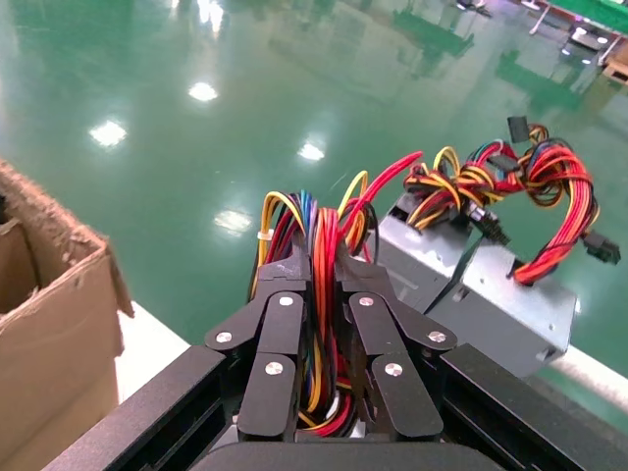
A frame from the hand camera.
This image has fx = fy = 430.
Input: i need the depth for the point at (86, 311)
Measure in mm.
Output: 299
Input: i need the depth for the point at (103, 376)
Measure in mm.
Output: 373
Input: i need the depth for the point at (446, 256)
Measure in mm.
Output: 319
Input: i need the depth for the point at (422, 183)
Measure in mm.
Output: 340
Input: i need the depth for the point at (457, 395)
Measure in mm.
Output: 94
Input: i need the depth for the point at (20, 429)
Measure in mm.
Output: 297
